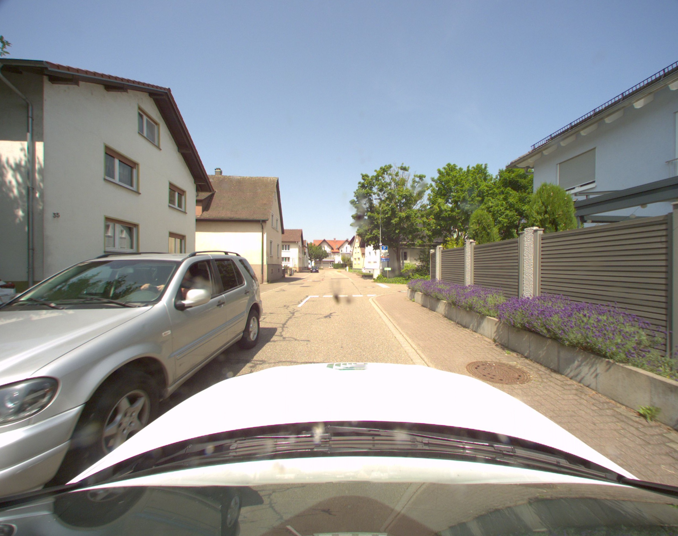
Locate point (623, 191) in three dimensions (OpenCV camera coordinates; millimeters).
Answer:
(4978, -1309, 4505)

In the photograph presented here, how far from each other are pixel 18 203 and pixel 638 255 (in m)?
14.1

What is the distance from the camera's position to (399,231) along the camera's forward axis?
2178cm

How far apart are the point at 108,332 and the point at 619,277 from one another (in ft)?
18.2

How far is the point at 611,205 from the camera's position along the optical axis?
4.69m

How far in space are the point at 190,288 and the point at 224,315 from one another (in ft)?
2.35

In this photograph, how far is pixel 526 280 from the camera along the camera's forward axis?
4870mm

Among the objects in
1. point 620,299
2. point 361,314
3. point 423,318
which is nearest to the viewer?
point 620,299

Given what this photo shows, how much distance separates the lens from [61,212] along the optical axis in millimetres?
8112

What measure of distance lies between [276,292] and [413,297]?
802 centimetres

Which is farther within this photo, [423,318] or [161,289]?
[423,318]

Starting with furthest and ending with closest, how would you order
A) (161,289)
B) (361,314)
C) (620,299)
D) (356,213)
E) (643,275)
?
(356,213) → (361,314) → (161,289) → (620,299) → (643,275)

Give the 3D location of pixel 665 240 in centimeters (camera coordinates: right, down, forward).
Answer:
(353, -28, 278)

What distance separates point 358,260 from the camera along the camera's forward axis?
62526 mm

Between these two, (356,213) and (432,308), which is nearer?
(432,308)

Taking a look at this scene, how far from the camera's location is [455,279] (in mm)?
8069

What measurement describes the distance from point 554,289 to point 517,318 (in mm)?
969

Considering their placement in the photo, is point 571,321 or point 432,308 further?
point 432,308

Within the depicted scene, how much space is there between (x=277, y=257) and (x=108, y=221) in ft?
55.3

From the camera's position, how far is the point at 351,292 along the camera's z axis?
14.0 m

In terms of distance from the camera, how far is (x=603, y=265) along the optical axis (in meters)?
3.47

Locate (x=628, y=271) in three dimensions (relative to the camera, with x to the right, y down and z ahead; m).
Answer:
(3.55, 0.07, 3.16)

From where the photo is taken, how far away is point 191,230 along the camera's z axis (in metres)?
16.9
